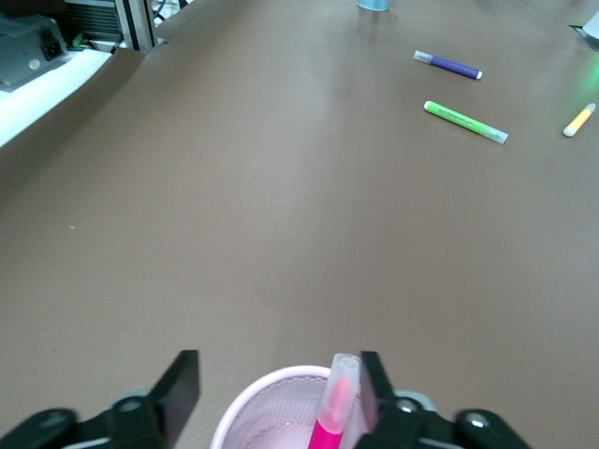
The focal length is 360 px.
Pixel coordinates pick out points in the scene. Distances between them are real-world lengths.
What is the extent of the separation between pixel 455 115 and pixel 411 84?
125mm

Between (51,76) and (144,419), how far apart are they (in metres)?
0.62

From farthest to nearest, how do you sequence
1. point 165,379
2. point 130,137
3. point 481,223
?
point 130,137 → point 481,223 → point 165,379

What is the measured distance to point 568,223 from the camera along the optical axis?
0.43 m

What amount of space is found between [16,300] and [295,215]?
0.26m

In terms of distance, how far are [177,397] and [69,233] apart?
0.28 metres

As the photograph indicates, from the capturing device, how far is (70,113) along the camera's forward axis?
47.4 centimetres

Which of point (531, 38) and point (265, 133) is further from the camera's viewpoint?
point (531, 38)

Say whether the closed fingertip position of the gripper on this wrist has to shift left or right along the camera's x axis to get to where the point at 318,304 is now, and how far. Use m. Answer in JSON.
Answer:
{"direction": "right", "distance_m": 0.025}

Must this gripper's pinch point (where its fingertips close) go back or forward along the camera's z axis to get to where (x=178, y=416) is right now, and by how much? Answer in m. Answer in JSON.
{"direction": "back", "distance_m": 0.034}

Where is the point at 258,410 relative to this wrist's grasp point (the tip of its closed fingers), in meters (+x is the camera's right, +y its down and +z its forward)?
(-0.014, 0.040, 0.039)

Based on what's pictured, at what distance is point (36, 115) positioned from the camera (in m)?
0.47

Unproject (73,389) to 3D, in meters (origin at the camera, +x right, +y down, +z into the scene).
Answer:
(-0.160, 0.113, 0.252)

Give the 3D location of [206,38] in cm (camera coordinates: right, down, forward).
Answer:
(-18.0, -35.5, 67.4)

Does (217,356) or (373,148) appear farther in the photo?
(373,148)

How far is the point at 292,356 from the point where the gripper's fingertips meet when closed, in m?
0.12

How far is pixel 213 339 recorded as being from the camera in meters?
0.29

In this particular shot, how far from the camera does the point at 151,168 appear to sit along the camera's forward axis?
417 millimetres

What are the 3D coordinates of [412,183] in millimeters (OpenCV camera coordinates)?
(135, -55, 446)

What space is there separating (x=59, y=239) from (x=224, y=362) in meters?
0.20

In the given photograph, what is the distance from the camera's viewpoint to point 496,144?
52.5 centimetres

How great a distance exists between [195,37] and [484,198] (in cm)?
57.8

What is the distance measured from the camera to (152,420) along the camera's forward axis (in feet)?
0.34

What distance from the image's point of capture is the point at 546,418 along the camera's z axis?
0.886 ft

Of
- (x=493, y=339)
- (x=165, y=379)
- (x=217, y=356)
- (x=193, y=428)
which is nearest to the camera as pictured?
(x=165, y=379)

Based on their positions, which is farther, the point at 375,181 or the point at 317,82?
the point at 317,82

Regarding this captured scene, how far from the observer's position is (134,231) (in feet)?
1.16
